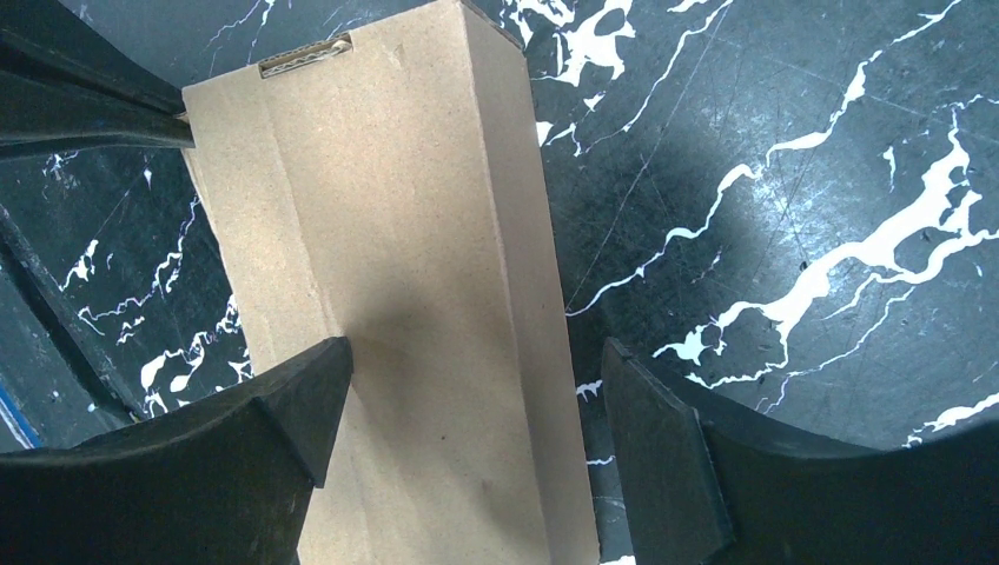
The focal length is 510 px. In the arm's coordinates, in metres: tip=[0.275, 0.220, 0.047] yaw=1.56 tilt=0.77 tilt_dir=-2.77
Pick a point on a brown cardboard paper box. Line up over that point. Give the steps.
Brown cardboard paper box: at (365, 159)
Spot straight below the gripper: (473, 348)
Offset right in the picture ≈ -0.022 m
Offset up in the picture ≈ 0.053 m
Picture right, in the arm's axes = (cos(yaw), sin(yaw)) = (cos(1.56), sin(1.56)) = (0.011, 1.000)
Picture up, in the arm's axes = (-sin(yaw), cos(yaw)) = (-1.000, 0.011)
Move = offset right × picture right + offset up × picture up = -0.022 × (0.011, 1.000) + 0.053 × (-1.000, 0.011) = (-0.053, -0.021) m
New position = tip + move = (0.275, 0.220) + (-0.053, -0.021) = (0.222, 0.199) m
Distance to move = √((-0.053)² + (-0.021)²) = 0.057 m
Already lined up (within 0.02 m)? 0.057 ≥ 0.02, so no
